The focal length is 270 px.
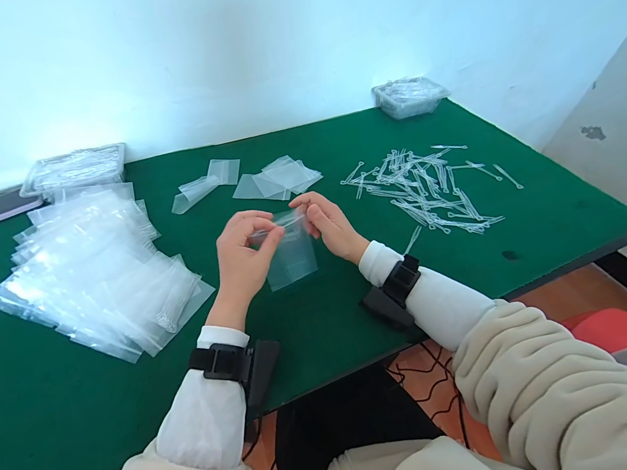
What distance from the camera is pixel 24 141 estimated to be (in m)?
0.686

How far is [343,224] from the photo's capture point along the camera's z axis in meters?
0.378

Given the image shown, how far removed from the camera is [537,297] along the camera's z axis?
1.382 meters

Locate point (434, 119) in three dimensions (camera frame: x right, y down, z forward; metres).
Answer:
(0.331, -0.318, 0.730)

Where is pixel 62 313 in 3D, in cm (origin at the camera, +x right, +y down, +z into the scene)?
(-31.7, 9.9, 33.6)

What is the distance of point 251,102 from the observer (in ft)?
2.583

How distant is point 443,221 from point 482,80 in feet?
2.337

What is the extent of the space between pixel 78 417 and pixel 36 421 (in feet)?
0.250

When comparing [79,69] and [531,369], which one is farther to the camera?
[79,69]

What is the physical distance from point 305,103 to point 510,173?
1.864ft

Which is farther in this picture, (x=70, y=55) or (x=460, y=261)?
(x=70, y=55)

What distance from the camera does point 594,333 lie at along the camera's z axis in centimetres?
77.8

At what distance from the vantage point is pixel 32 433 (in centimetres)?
45.8

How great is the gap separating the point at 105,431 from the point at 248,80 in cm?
92.3

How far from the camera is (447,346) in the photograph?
34.3 centimetres

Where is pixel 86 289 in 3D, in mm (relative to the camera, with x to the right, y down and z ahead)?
(-304, 73, 355)

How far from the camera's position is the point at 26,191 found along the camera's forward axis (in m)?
0.502

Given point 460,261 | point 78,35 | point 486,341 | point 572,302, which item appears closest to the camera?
point 486,341

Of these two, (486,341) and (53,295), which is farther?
(53,295)

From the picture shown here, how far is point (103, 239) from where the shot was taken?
39.9cm

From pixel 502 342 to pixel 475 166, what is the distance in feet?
1.445

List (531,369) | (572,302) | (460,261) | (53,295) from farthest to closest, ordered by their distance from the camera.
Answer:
(572,302) > (460,261) > (53,295) > (531,369)

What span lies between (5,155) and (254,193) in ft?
2.245
